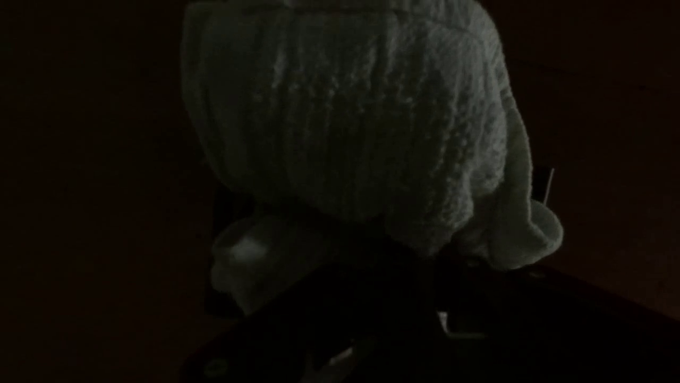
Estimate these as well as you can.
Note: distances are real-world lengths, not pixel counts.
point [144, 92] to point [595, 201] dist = 0.345 m
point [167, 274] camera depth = 0.282 m
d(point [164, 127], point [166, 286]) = 0.114 m
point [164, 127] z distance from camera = 0.265 m
